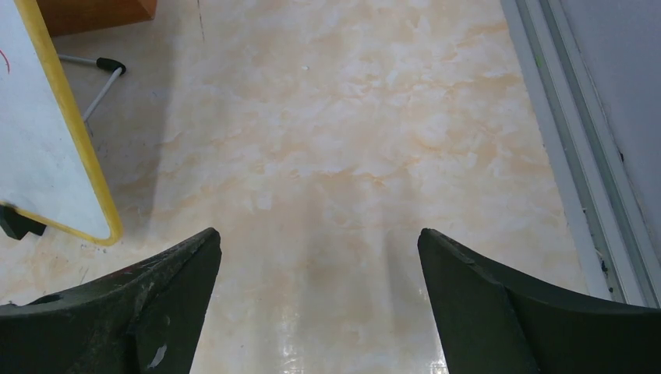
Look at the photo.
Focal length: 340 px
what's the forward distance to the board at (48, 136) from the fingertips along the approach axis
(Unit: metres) About 0.062 m.
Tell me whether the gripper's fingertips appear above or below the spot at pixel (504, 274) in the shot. In the shot, the gripper's fingertips are above the spot at pixel (504, 274).
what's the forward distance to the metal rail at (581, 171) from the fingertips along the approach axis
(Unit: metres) About 0.084 m.
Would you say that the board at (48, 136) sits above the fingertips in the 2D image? Yes.
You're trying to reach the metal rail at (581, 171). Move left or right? Hmm, right.
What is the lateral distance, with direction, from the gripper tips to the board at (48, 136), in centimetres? Probably 15.3 cm to the left.
